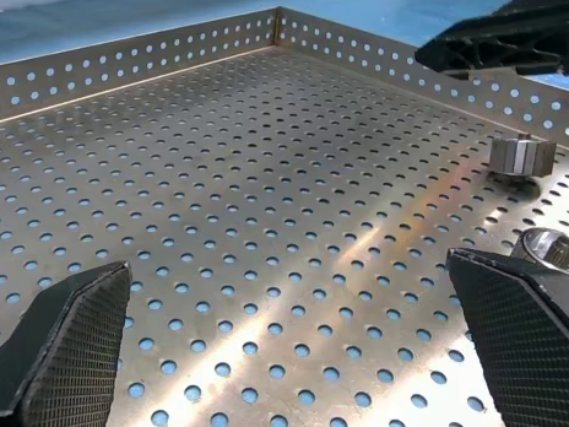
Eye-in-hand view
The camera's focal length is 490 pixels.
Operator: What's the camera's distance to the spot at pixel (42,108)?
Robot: ~0.35 m
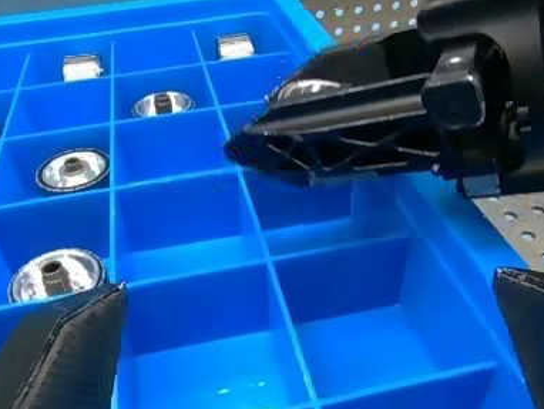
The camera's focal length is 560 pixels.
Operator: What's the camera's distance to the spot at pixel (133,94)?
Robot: ~0.30 m
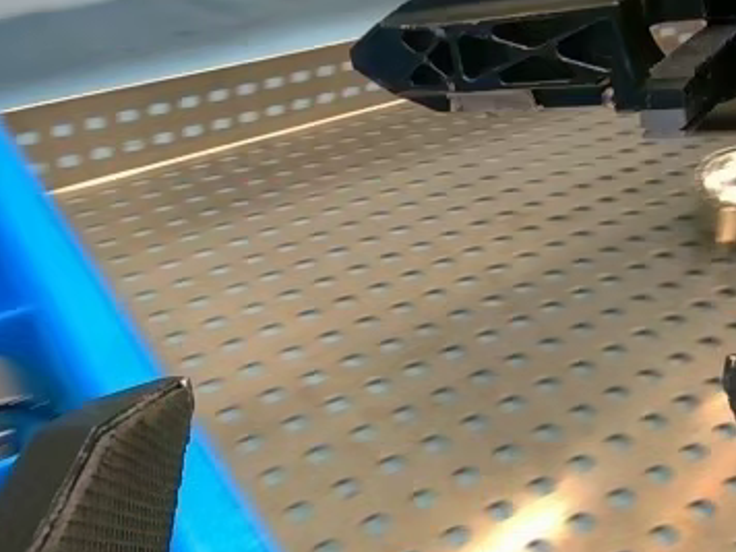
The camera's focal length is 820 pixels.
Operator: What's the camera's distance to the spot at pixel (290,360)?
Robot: ~0.28 m
